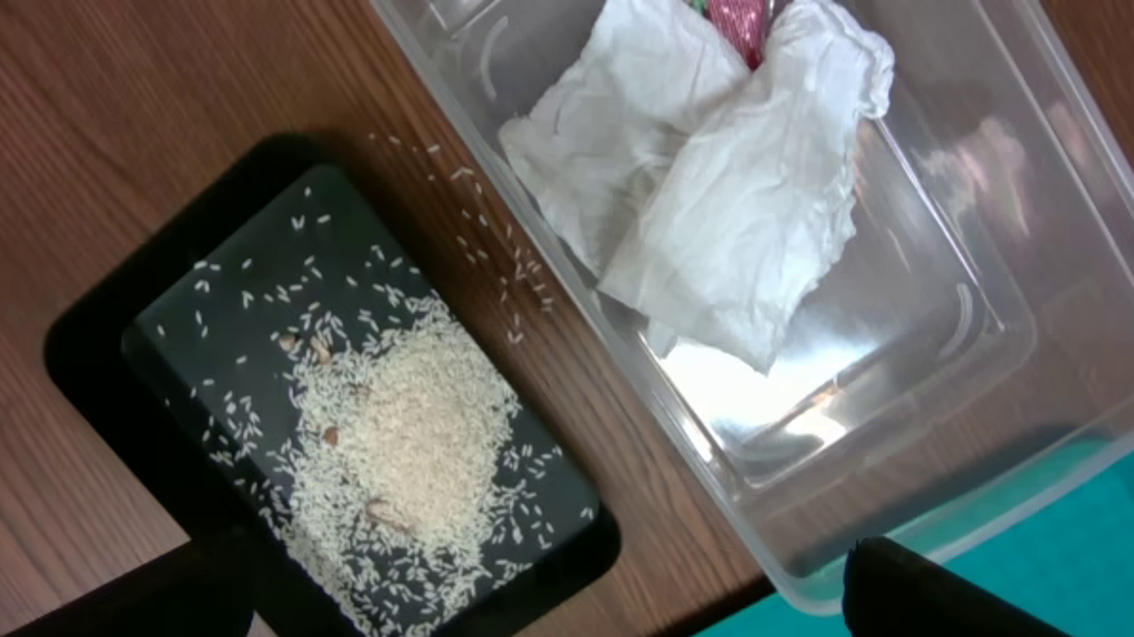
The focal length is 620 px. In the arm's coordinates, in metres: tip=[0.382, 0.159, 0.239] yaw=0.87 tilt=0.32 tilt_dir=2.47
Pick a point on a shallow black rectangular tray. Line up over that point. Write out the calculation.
Shallow black rectangular tray: at (118, 369)
Spot straight below the gripper: (557, 341)
Offset right in the picture ≈ -0.244 m
Offset up in the picture ≈ -0.018 m
Picture right, in the arm's axes = (cos(yaw), sin(yaw)) = (cos(0.87), sin(0.87)) = (0.645, 0.764)
Picture up, in the arm's axes = (-sin(yaw), cos(yaw)) = (-0.764, 0.645)
Move = offset right * picture right + offset up * picture up = -0.244 * (0.645, 0.764) + (-0.018) * (-0.764, 0.645) = (-0.144, -0.198) m
Goal = tip + move = (0.382, 0.159) + (-0.144, -0.198) = (0.238, -0.039) m
Distance to move = sqrt((-0.144)^2 + (-0.198)^2) = 0.245 m
Lined up before moving (within 0.02 m)? 0.245 >= 0.02, so no
